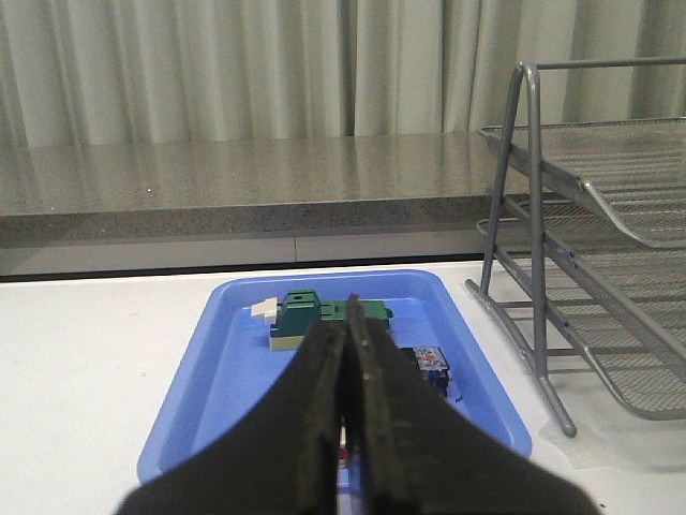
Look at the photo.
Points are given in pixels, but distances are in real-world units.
> Please compute the straight-line distance between point [174, 91] and point [631, 138]. Tell me briefly.
Approximately 91.9cm.
> Answer this for the image: point [631, 138] closer to the camera than point [517, 25]? (yes/no)
yes
> How far is point [467, 367] from where the picture was taken? Tell me briefly.
45.1cm or so.
> How much distance separates the camera from point [534, 70]? Tell me briefly.
Roughly 43.2cm from the viewpoint.
> quick check: point [174, 91] or point [178, 323] closer to cam? Tell me briefly.
Point [178, 323], by the look of it.
